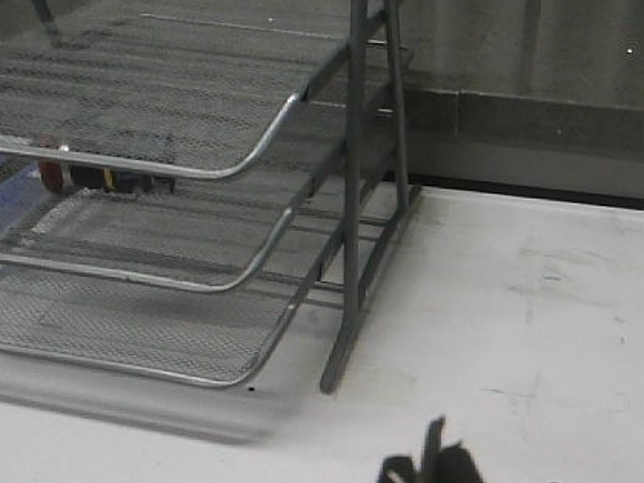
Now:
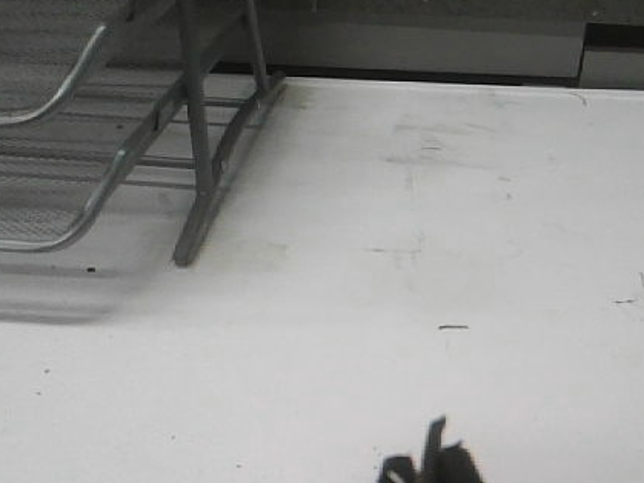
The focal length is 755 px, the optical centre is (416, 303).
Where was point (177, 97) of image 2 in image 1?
[337, 244]
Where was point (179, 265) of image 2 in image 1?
[324, 391]
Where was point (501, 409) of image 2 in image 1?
out of view
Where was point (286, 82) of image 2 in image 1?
[423, 193]
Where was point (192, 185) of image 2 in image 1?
[339, 305]
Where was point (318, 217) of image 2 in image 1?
[445, 348]
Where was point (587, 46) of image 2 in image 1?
out of view
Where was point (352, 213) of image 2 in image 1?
[476, 346]
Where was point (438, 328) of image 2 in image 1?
out of view
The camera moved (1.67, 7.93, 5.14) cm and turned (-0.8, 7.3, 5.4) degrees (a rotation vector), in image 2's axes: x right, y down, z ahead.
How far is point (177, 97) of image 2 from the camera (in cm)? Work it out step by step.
Same point in image 1: (337, 244)
Lens distortion: small
With the camera's turn undone = (337, 244) rotated by (0.8, -7.3, -5.4) degrees = (232, 244)
Disparity in y = 244 − 97 = 147 px
Pixels from centre = 244 − 303 = -59 px
Depth = (focal length × move down − pixels from centre × move ahead) / disparity = (755 × 7.93 − (-59) × 5.14) / 147 = (5987.15 − (-303.26)) / 147 = 6290.41 / 147 = 42.8 cm
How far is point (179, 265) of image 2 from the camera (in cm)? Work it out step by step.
Same point in image 1: (324, 391)
Lens distortion: small
With the camera's turn undone = (324, 391) rotated by (0.8, -7.3, -5.4) degrees = (233, 395)
Disparity in y = 395 − 265 = 130 px
Pixels from centre = 395 − 303 = 92 px
Depth = (focal length × move down − pixels from centre × move ahead) / disparity = (755 × 7.93 − 92 × 5.14) / 130 = (5987.15 − 472.88) / 130 = 5514.27 / 130 = 42.4 cm
